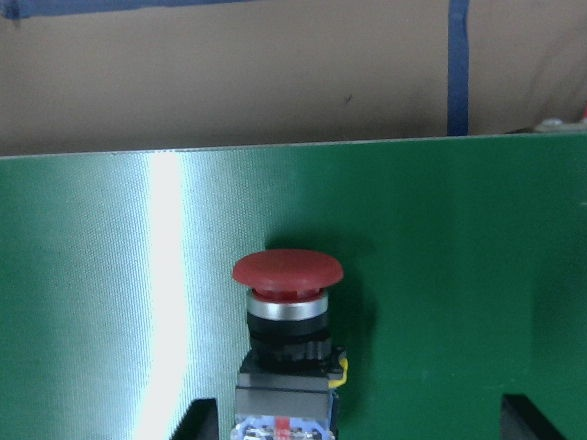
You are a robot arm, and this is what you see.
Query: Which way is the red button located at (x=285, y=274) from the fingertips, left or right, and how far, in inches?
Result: Left: 0.9 in
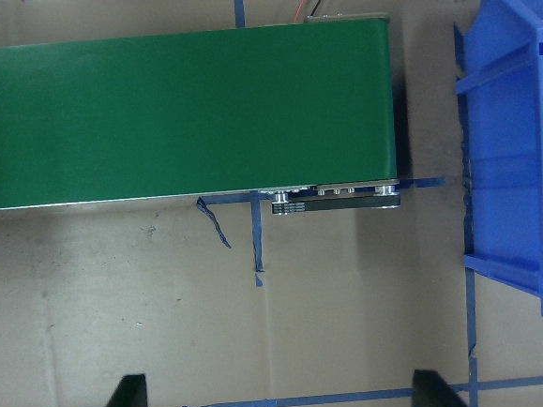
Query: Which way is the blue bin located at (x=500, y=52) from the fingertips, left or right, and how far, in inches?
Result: Right: 8.8 in
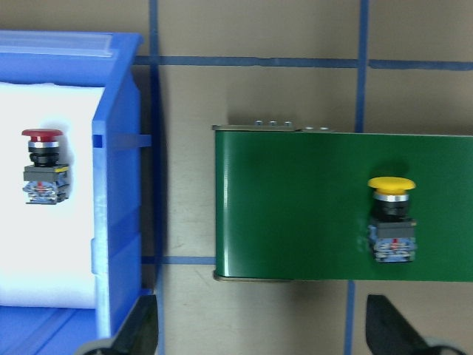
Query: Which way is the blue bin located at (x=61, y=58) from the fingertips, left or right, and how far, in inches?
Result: Left: 7.4 in
